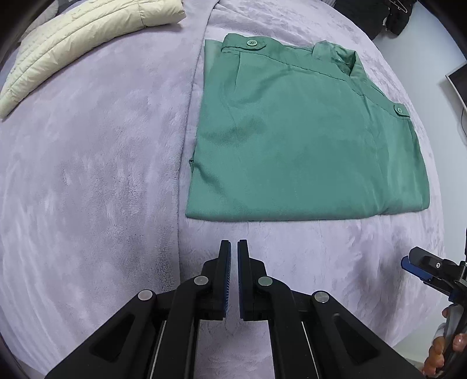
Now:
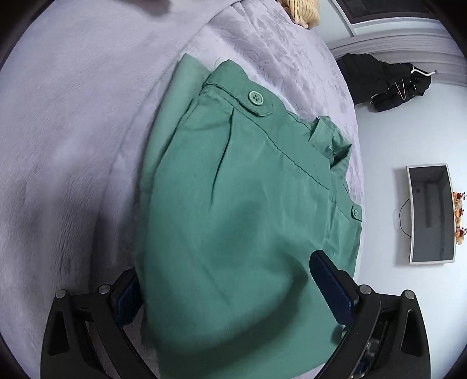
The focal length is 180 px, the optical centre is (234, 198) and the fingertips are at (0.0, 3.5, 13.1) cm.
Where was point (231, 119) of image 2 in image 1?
[239, 56]
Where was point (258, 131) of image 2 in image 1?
[260, 57]
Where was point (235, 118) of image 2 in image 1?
[241, 55]
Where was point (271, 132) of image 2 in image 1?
[271, 55]
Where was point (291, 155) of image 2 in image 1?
[296, 64]
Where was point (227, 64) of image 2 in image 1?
[228, 35]
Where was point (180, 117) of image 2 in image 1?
[213, 64]
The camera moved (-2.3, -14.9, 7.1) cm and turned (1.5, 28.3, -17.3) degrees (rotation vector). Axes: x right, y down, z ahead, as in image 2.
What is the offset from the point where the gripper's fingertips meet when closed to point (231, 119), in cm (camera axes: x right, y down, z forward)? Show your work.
In image 1: (239, 56)
Lens distortion: too large to triangulate
Estimated depth: about 13.1 cm
Right of the camera: about -0.2 cm
Down from the camera: about -6.2 cm
Offset = (right, down, depth) - fingertips = (-0.2, -6.2, 13.1) - (0.0, 3.5, 13.1) = (-0.2, -9.7, 0.0) cm
Is that point where the fingertips would close? no
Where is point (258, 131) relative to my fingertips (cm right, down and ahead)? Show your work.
In image 1: (260, 57)
Lens distortion: too large to triangulate
Estimated depth: about 14.8 cm
Right of the camera: about 2.1 cm
Down from the camera: about -5.8 cm
Offset = (right, down, depth) - fingertips = (2.1, -5.8, 14.8) - (0.0, 3.5, 13.1) = (2.1, -9.3, 1.7) cm
Is that point where the fingertips would close? no
